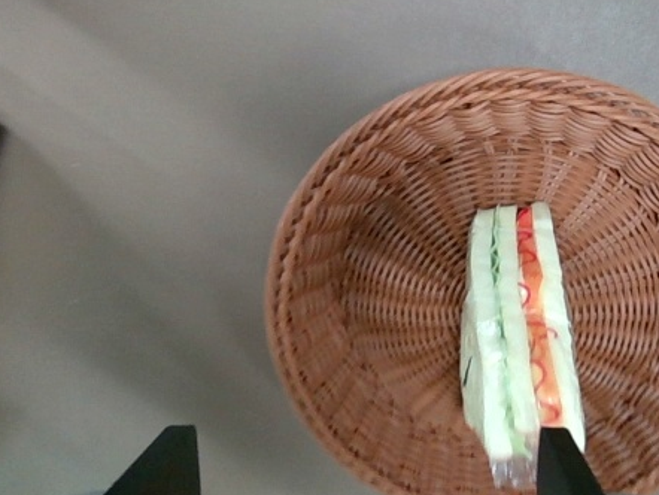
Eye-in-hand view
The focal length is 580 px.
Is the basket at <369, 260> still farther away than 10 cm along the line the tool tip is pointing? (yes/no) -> Yes.
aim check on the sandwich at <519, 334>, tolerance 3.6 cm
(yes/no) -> No.
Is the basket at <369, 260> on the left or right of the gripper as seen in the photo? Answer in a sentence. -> To center on the basket at <369, 260>, the arm must translate left.
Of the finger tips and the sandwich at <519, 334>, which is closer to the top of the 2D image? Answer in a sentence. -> The sandwich at <519, 334> is nearer the top of the 2D image than the finger tips.
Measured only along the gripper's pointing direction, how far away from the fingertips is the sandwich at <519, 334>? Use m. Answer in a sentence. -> Ignoring sideways offset, the sandwich at <519, 334> is ahead of the fingertips along the approach axis by 0.142 m.
